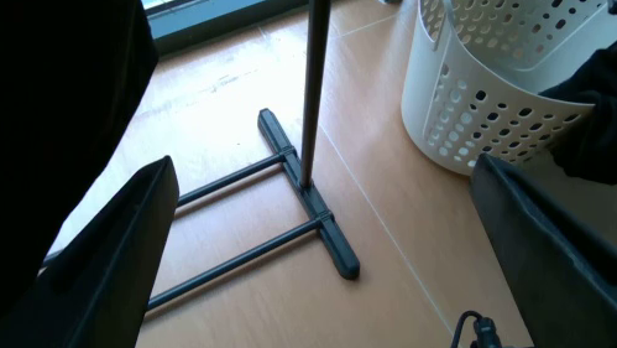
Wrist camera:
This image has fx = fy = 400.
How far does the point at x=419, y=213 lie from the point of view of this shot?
85.4 cm
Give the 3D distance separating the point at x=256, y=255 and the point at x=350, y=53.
57.6 cm
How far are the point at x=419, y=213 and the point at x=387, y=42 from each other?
47.8 cm
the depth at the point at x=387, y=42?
106.9 cm
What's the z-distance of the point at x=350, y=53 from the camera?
104.4 cm
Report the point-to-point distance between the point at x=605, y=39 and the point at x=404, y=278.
60.6 cm
